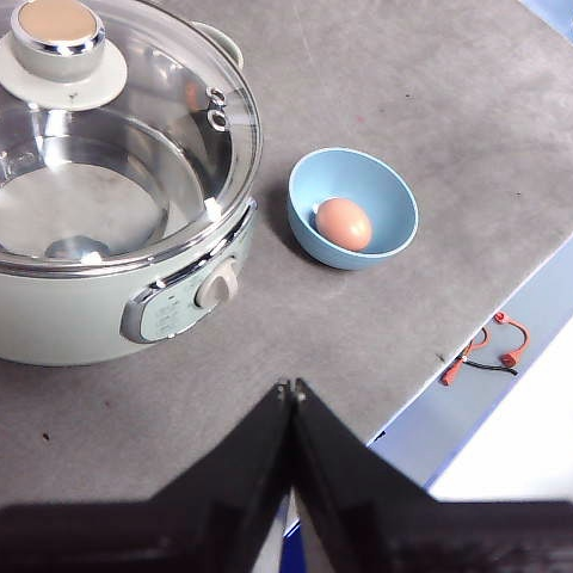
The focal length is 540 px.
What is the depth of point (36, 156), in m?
0.415
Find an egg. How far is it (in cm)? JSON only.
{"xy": [344, 223], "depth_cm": 46.3}
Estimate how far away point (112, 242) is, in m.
0.411
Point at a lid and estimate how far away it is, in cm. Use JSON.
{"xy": [81, 137], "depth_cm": 41.6}
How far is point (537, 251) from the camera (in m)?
0.564
